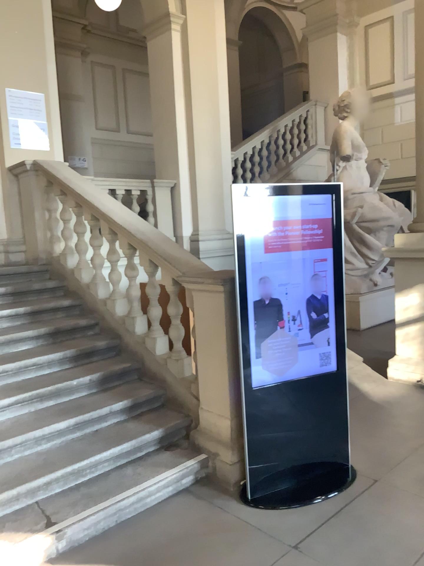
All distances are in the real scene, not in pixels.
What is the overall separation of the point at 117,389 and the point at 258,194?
5.90 ft

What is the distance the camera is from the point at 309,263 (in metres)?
2.87

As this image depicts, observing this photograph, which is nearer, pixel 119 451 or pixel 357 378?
pixel 119 451

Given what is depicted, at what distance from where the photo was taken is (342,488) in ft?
9.10

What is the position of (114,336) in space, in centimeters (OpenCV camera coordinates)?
(-83, 51, 405)

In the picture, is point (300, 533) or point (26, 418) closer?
point (300, 533)

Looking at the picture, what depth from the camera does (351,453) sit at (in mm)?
3217

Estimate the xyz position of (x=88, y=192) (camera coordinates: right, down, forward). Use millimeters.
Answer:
(-1081, -743, 4156)

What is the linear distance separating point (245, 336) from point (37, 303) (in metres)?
2.32

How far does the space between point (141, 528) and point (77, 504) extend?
1.20 feet

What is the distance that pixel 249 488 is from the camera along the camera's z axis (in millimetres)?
2672

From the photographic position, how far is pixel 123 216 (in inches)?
151

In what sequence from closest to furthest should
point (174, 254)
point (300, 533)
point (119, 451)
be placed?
point (300, 533) < point (119, 451) < point (174, 254)

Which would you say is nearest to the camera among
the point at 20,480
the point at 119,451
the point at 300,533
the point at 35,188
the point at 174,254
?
the point at 300,533

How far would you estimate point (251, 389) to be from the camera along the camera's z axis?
2732mm

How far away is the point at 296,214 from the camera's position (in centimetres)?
282

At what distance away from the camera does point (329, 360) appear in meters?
3.00

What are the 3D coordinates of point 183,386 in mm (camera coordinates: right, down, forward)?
(-201, 795, 3408)

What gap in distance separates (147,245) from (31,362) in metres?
1.22

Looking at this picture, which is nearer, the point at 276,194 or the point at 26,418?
the point at 276,194

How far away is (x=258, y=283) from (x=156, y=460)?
131cm

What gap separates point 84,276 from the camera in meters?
4.39

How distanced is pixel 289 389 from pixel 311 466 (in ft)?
1.72
